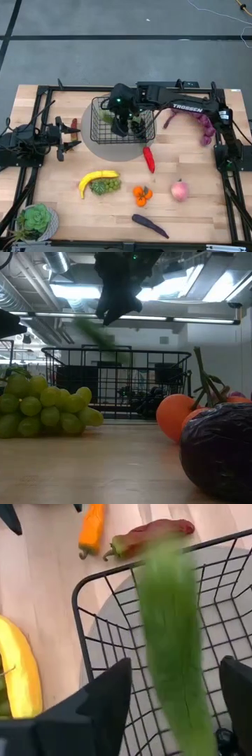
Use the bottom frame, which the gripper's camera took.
My fingers vs the small orange pepper near 93,529: how far apart, left to right? Report lengths in m. Just the number. Positive means right.
-0.103

Report the small orange pepper near 93,529's offset above or below the gripper's aim line in the gripper frame. Report lengths in m. Just the number. Positive means down.
-0.077

What's the along-axis gap between the gripper tips and the small orange pepper near 93,529? Report lengths in m. Just the number.
0.258

